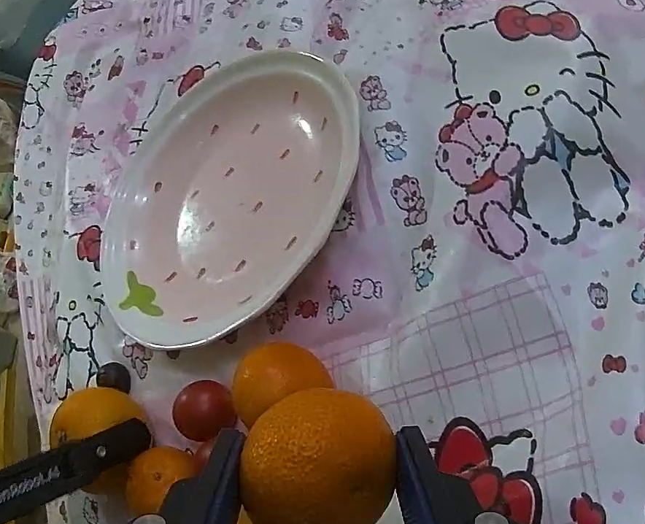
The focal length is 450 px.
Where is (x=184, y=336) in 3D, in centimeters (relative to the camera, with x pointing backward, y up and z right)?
(-22.2, -3.7, -7.1)

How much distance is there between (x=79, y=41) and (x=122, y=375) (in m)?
0.426

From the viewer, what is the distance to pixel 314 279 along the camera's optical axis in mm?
215

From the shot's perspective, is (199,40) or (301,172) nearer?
(301,172)

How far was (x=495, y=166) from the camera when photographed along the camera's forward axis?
6.75 inches

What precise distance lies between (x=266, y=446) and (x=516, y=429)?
93 millimetres

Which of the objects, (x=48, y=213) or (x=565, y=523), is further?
(x=48, y=213)

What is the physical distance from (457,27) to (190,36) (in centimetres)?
28.7

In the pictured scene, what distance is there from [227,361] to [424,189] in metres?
0.131

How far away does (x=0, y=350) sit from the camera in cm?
149.7

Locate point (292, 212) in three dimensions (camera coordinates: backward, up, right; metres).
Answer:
(-0.246, 0.027, -0.016)

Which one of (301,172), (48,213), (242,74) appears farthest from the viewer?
(48,213)

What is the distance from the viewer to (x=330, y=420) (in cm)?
9.7

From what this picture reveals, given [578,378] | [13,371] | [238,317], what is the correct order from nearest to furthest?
[578,378]
[238,317]
[13,371]

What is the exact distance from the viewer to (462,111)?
199mm

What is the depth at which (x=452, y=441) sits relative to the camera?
151 millimetres

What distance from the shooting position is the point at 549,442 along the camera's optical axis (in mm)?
127

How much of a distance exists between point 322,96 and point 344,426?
0.203m

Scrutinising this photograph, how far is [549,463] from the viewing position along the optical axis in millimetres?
121

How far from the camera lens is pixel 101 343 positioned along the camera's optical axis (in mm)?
279

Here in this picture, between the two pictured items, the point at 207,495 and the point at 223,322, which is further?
the point at 223,322

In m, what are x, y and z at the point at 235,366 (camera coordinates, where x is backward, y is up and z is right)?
(-0.225, -0.053, -0.045)

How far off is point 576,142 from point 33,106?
20.99 inches
